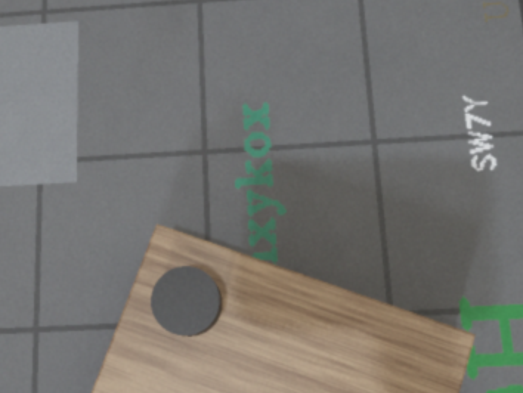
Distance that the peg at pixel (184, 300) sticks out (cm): 1
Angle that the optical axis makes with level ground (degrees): 76
